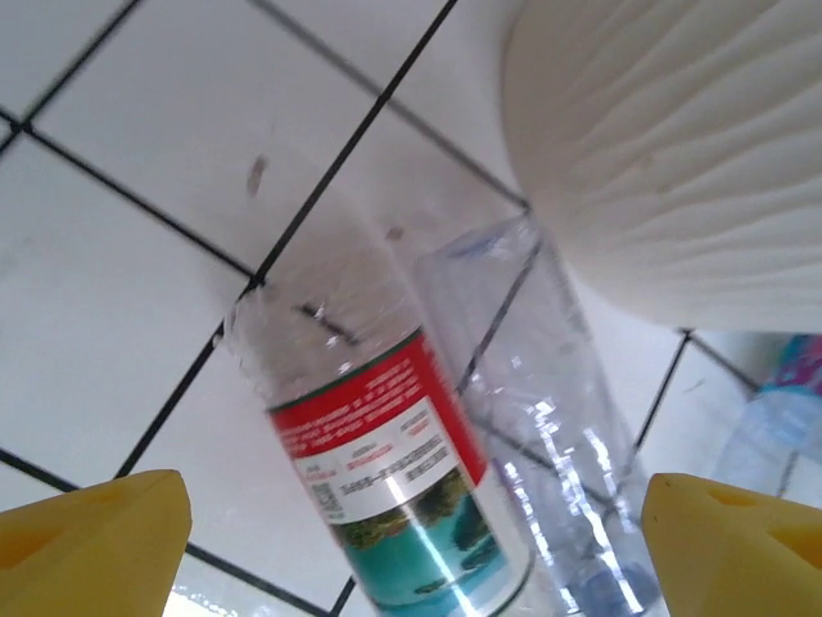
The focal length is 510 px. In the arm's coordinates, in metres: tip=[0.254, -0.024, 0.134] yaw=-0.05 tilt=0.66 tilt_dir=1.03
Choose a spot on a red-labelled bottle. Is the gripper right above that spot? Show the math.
Red-labelled bottle: pixel (385, 476)
Spot straight below the gripper: (343, 446)
Error right in the picture: about 0.012 m
Error up in the picture: about -0.009 m
Picture right, in the arm's axes = (cos(yaw), sin(yaw)) = (cos(-0.05), sin(-0.05)) = (0.999, -0.050)
Picture up, in the arm's axes = (-sin(yaw), cos(yaw)) = (0.050, 0.999)
Move = error right * picture right + error up * picture up = 0.012 * (0.999, -0.050) + (-0.009) * (0.050, 0.999) = (0.012, -0.010) m
New position = tip + move = (0.254, -0.024) + (0.012, -0.010) = (0.266, -0.034) m
Distance to move = sqrt(0.012^2 + (-0.010)^2) = 0.016 m
Lined up (within 0.02 m)? 0.016 < 0.02, so yes
